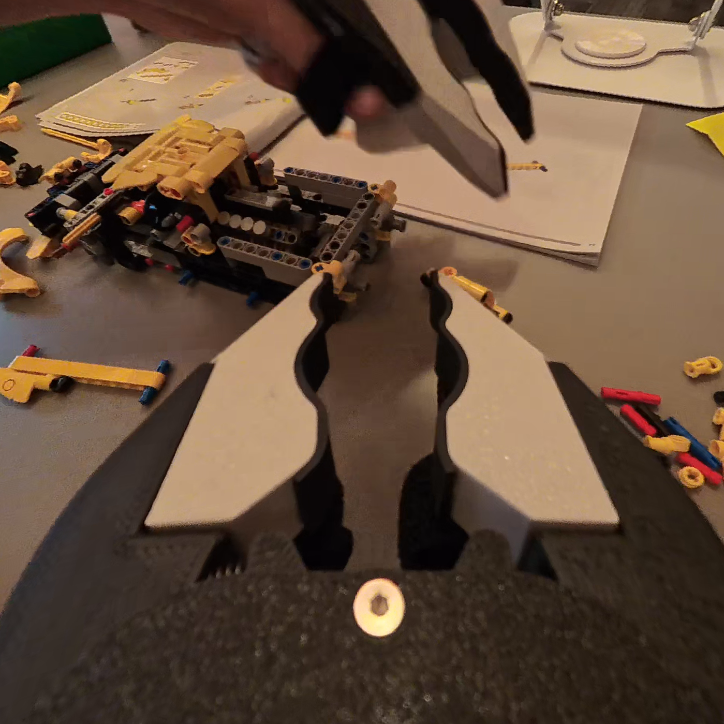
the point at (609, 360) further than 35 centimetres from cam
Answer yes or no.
no

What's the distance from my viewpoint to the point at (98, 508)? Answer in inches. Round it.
3

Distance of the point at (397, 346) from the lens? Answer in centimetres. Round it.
22

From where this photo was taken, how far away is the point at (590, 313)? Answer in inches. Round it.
8

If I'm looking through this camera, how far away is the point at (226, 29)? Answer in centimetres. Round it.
17

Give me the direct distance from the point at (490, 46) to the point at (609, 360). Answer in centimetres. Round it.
16

